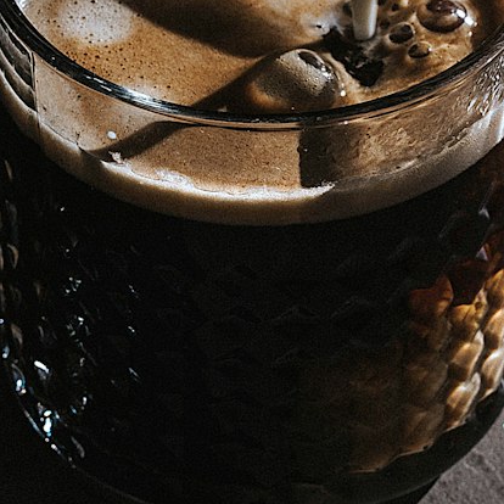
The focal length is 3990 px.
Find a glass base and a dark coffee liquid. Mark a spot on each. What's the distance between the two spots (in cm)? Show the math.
Glass base: pixel (284, 496), depth ≈ 61.1 cm
Dark coffee liquid: pixel (261, 334), depth ≈ 59.2 cm
Difference across the image ≈ 2.7 cm
Depth difference = 61.1 - 59.2 = 1.9 cm
Distance = sqrt(difference across the image^2 + depth difference^2) = sqrt(2.7^2 + 1.9^2) = 3.3 cm
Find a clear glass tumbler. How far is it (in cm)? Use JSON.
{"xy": [210, 224], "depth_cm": 58.1}
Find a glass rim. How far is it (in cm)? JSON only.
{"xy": [280, 118], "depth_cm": 56.6}
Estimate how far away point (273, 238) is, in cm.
58.2
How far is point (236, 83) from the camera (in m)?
0.603
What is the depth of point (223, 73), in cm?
60.7
